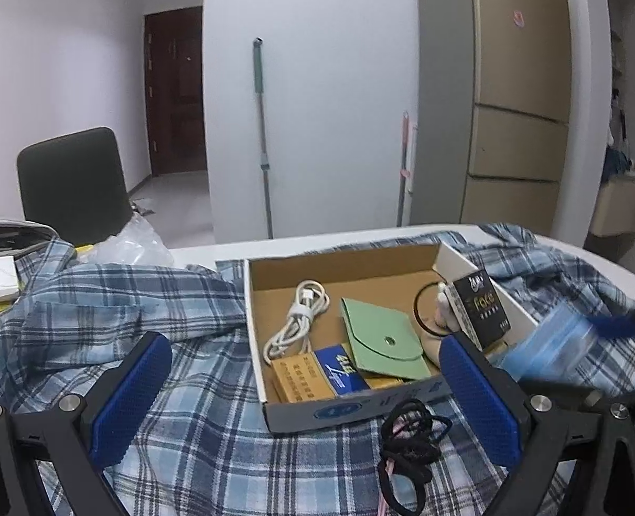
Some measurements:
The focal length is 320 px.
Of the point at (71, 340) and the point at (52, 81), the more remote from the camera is the point at (52, 81).
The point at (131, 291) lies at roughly 0.9 feet from the camera.
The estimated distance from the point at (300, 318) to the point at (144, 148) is 13.3 feet.
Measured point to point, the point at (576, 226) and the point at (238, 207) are 5.7 feet apart.
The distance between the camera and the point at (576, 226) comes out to 4.3 feet.
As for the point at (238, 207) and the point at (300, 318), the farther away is the point at (238, 207).
